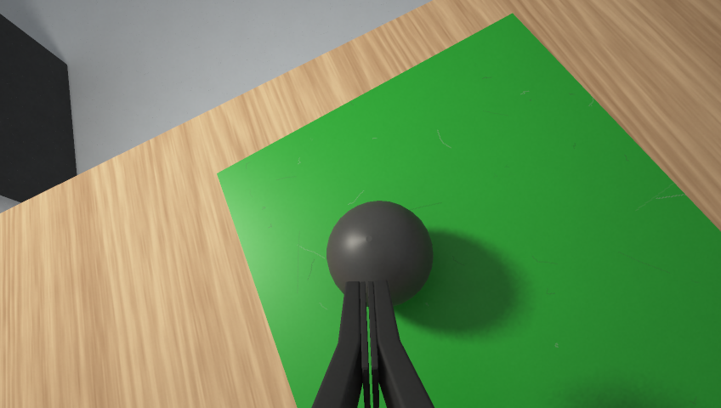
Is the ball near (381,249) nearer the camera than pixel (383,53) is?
Yes
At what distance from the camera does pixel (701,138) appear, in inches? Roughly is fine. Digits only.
9
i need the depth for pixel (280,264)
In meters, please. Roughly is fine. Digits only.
0.25
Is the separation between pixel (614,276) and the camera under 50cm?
Yes
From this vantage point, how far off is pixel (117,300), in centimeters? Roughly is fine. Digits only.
27
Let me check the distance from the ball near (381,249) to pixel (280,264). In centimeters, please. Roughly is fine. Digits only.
9
